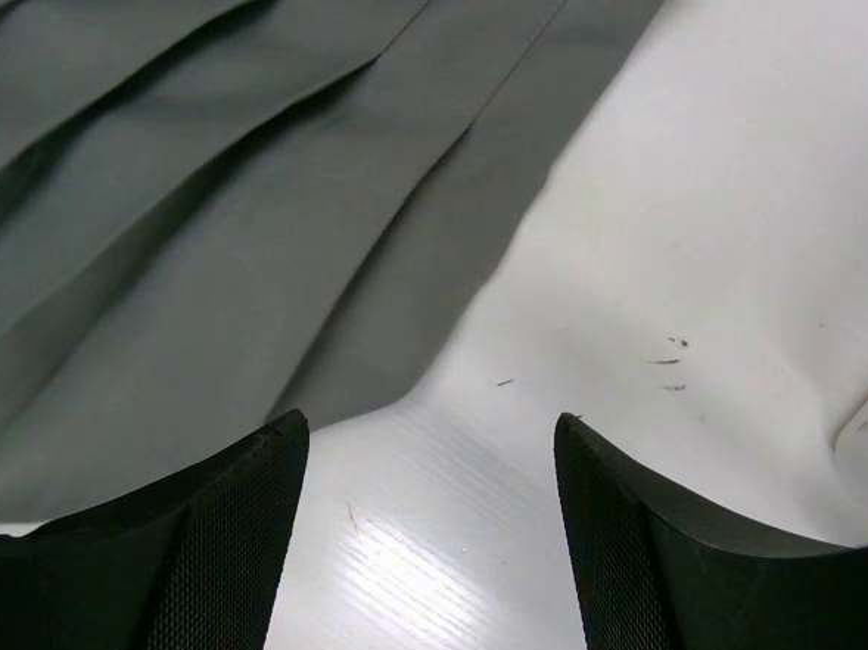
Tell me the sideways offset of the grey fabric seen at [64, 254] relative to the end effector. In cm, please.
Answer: 15.4 to the left
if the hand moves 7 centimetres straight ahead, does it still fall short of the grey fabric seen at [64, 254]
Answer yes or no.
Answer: Yes.
